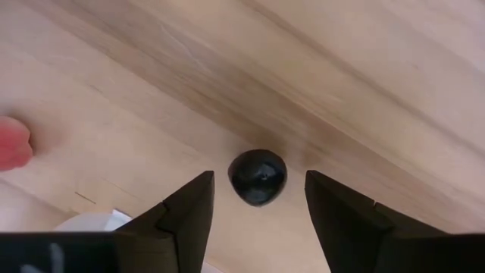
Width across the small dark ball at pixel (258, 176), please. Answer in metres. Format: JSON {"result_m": 0.025}
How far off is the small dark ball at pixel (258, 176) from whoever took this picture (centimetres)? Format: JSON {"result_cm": 10.9}
